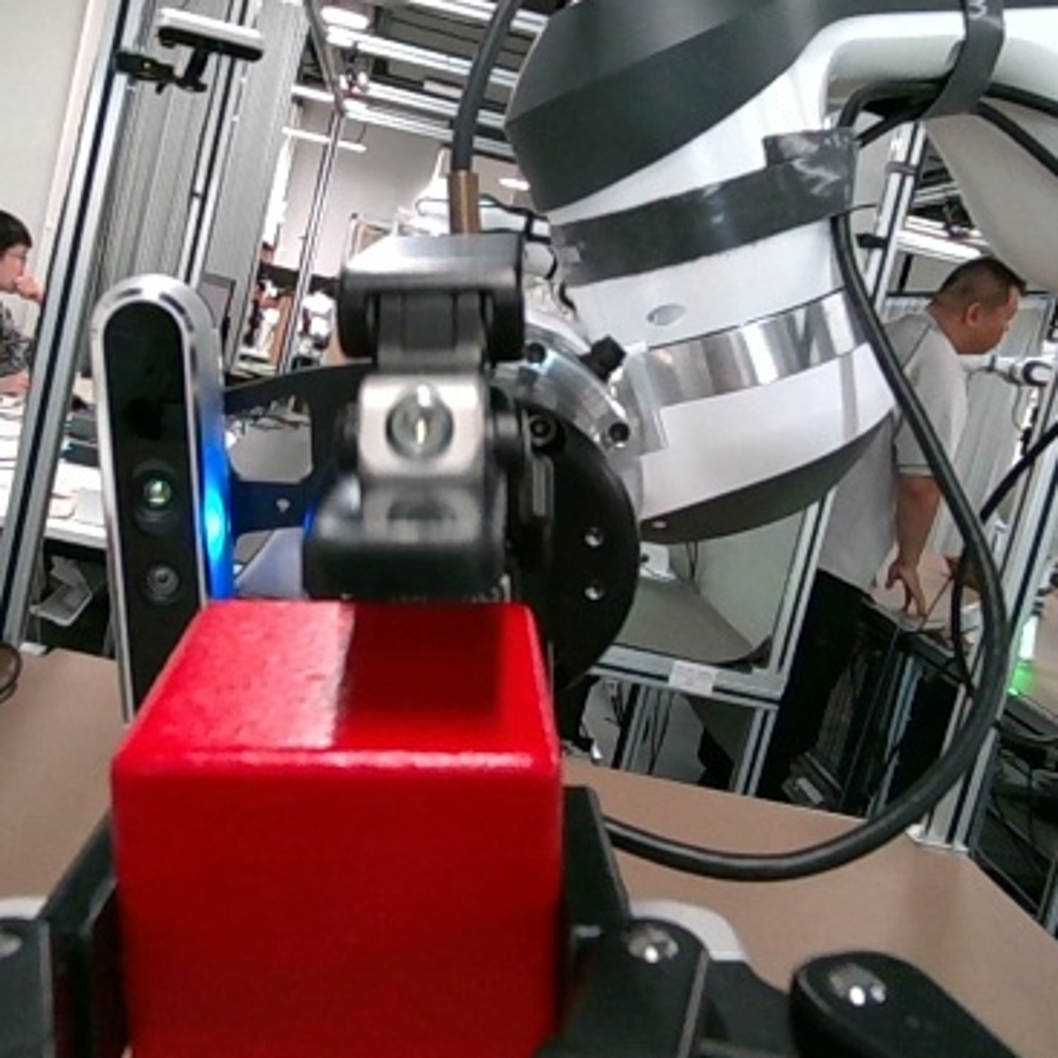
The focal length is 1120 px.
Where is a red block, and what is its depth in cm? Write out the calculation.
Position in the image: (335, 768)
Edge pixels: (116, 851), (560, 851)
Size in the image = 560 - 116 = 444 px
Actual size ≈ 4.8 cm
Depth = focal length × actual size / size in the image = 1120 × 4.8 / 444 = 12.1 cm
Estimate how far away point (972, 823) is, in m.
1.452
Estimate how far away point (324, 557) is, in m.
0.156
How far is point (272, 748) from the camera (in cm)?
12.1
